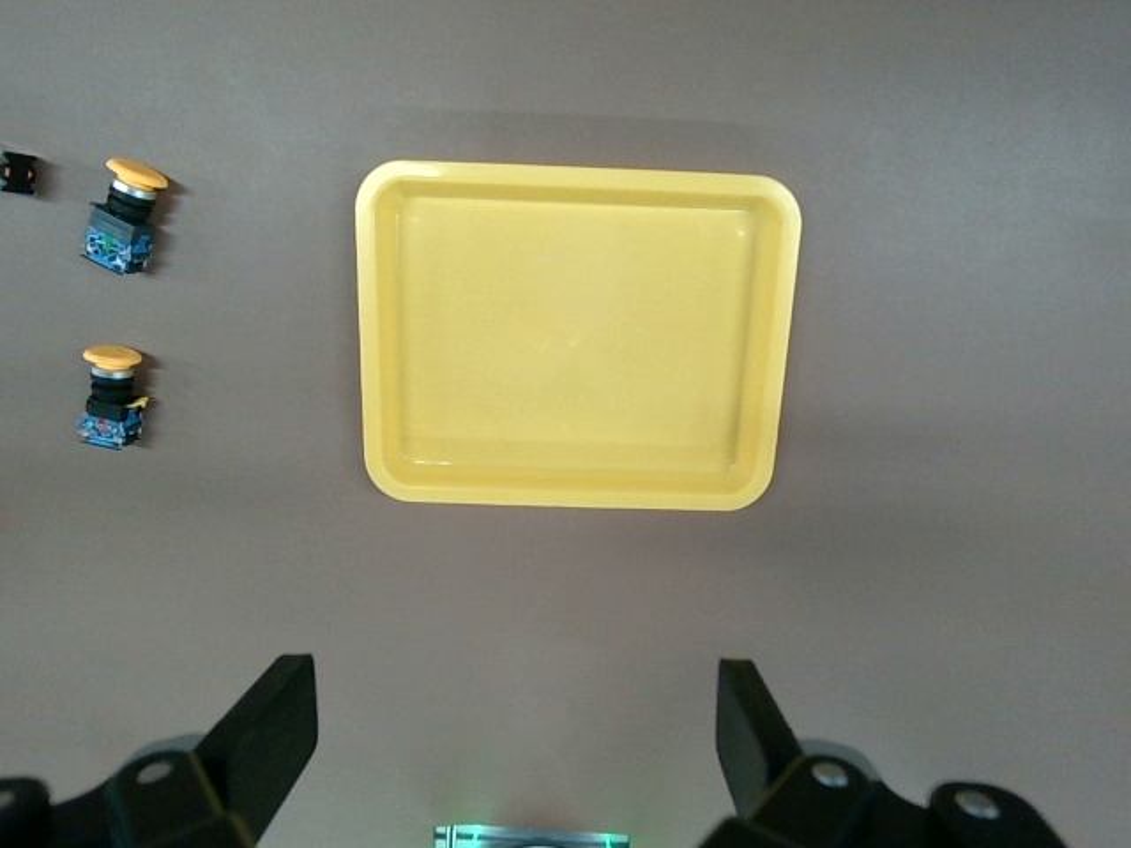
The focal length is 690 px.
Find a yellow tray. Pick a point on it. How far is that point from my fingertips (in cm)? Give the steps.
Where the fingertips would meet: pixel (524, 675), depth: about 16.4 cm
Yellow tray: pixel (575, 327), depth: about 55.7 cm
Forward = object depth - fingertip depth = 55.7 - 16.4 = 39.3 cm
Right of the fingertips: about 1.5 cm
Down from the fingertips: about -14.0 cm
Distance = sqrt(forward^2 + right^2 + down^2) = sqrt(39.3^2 + 1.5^2 + (-14.0)^2) = 41.7 cm
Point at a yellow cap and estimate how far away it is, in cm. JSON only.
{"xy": [135, 175], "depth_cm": 49.7}
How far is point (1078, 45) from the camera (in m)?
0.506
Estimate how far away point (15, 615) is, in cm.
61.3
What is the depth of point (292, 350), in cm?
56.0
